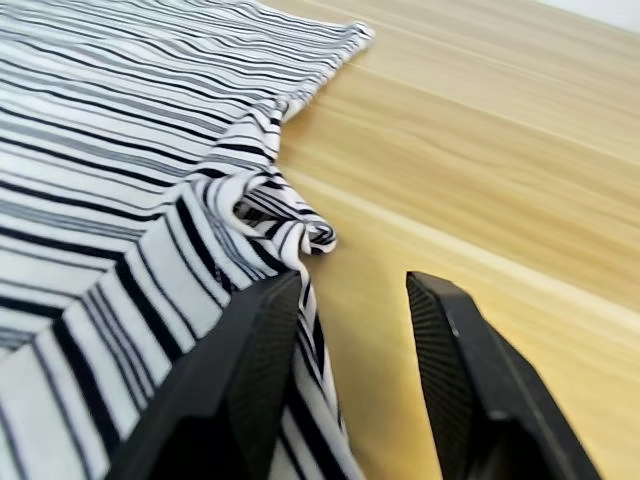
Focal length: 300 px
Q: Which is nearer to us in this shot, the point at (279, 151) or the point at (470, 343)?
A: It's the point at (470, 343).
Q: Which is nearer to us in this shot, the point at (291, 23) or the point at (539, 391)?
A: It's the point at (539, 391).
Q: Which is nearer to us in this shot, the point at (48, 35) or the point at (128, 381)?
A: It's the point at (128, 381).
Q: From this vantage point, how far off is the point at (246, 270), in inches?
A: About 4.0 in from the camera.
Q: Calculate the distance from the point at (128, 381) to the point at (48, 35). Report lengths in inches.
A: 10.3 in
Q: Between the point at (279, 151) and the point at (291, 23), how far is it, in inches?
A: Somewhere around 6.5 in.
